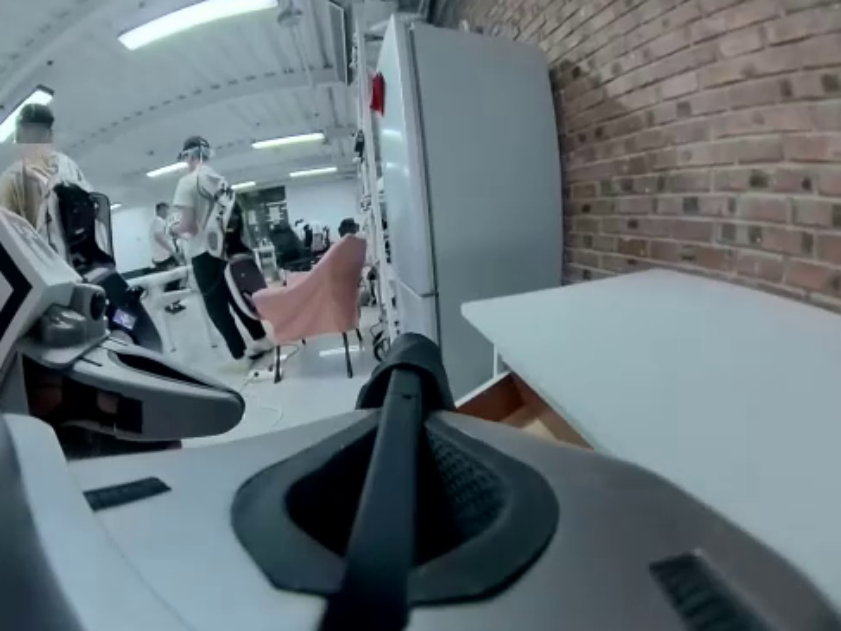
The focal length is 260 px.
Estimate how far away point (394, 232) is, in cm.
102.9
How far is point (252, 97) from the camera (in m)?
2.54
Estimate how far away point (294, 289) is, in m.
1.43
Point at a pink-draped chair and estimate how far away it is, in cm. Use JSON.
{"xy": [313, 291], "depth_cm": 144.2}
